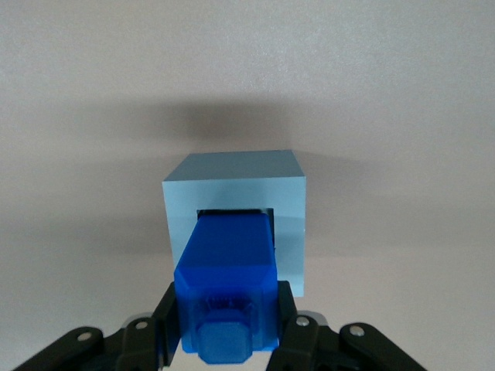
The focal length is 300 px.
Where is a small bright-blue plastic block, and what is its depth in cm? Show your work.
Position in the image: (226, 270)
Opposite edges: (175, 290), (276, 286)
Size in the image = √((276 - 175)² + (290 - 286)²) = 101 px
Physical size ≈ 4.5 cm
Depth = focal length · physical size / size in the image = 300 · 4.5 / 101 = 13.4 cm
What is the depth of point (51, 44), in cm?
23.4
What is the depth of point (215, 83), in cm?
24.1
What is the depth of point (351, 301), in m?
0.307
